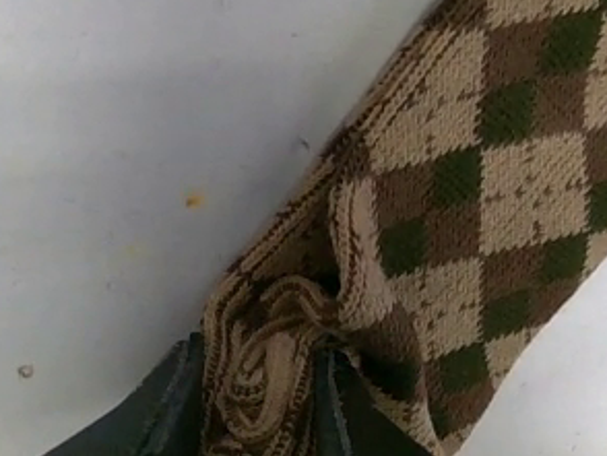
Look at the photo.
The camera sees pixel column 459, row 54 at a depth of 14.6 cm.
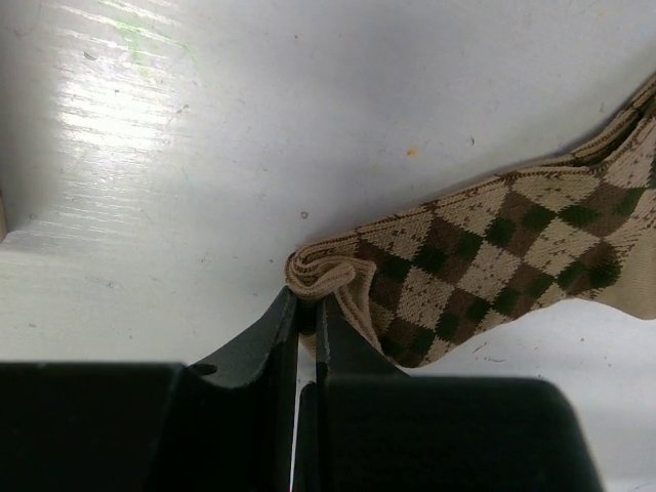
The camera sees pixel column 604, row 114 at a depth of 14.3 cm.
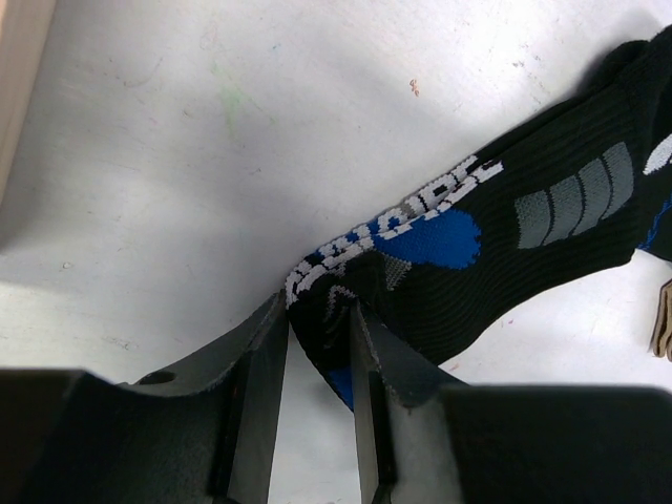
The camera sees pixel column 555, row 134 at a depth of 16.2 cm.
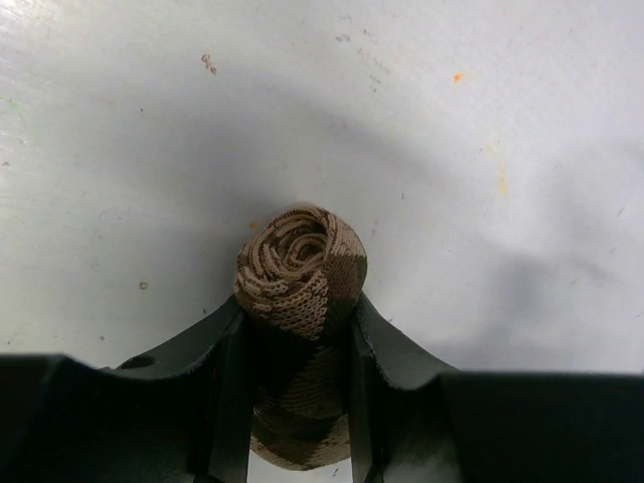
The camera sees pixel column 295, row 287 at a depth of 11.3 cm.
